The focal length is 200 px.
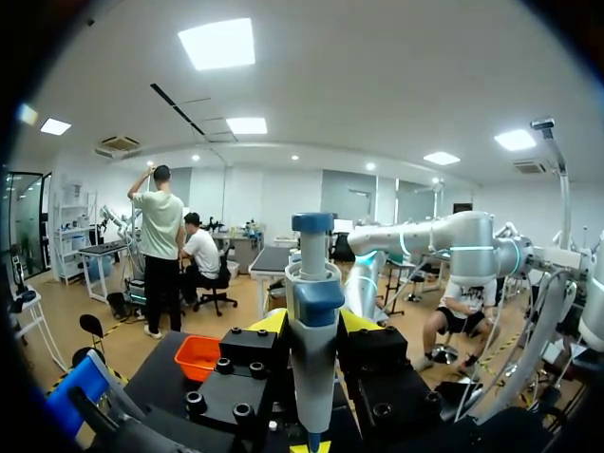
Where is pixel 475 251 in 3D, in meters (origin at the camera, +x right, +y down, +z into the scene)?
(0.387, 0.050, 0.326)

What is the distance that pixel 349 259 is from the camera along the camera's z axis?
3857 mm

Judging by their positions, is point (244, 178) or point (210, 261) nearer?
point (210, 261)

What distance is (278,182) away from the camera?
5254 mm

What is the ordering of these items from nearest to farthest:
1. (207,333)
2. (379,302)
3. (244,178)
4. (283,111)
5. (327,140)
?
(207,333) → (283,111) → (379,302) → (327,140) → (244,178)

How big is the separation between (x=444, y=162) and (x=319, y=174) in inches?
129.18

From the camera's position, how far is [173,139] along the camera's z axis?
297.9cm

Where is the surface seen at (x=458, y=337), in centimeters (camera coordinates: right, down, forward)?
(188.5, 133.0, 161.0)

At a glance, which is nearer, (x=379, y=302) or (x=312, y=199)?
(x=379, y=302)

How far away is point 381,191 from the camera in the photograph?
221.75 inches

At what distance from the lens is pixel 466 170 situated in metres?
3.575

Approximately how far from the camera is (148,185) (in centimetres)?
487.7

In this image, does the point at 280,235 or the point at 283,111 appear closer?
the point at 283,111

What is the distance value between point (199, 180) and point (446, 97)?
18.673ft

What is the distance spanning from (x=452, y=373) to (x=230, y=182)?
5857 mm

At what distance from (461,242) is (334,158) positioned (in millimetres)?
4226

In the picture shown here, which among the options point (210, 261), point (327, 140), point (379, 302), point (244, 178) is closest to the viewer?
point (210, 261)

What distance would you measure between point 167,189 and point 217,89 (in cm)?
124.8

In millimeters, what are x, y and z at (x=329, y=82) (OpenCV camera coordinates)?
(259, -1516, 1699)

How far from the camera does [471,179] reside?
412.7 centimetres

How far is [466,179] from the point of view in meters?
4.251

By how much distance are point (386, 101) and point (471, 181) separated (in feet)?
15.441
